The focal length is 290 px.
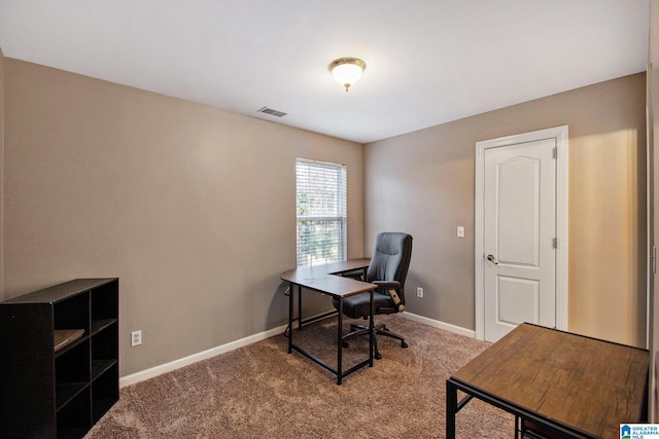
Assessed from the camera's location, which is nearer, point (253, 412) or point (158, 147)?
point (253, 412)

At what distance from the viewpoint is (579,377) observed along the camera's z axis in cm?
111

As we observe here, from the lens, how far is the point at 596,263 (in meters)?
2.39

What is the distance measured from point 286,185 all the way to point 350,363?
77.6 inches

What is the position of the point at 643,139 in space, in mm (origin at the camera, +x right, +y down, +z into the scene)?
(2358, -604, 2199)

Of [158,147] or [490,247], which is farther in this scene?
[490,247]

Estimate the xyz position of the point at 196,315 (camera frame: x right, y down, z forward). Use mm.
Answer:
(-1229, 882, 2695)

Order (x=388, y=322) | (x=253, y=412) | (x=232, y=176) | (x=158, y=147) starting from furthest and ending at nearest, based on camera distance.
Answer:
(x=388, y=322) → (x=232, y=176) → (x=158, y=147) → (x=253, y=412)

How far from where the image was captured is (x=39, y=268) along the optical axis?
1.99 metres

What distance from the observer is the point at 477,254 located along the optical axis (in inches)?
123

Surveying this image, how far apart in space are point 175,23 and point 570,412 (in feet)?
7.98

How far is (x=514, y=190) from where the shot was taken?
2.86 metres

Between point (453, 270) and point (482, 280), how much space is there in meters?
0.32

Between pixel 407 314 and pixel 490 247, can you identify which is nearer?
pixel 490 247

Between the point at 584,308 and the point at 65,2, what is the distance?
402 cm

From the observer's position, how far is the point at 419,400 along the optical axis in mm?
2105

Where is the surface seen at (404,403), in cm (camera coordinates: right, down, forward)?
(53, 131, 207)

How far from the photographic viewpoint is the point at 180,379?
7.87ft

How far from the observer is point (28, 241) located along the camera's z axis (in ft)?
6.43

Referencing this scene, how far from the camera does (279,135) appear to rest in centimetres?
331

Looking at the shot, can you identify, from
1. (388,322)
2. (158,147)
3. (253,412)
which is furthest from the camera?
(388,322)

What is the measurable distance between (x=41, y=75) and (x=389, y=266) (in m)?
3.19

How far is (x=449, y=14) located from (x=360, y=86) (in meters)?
0.94
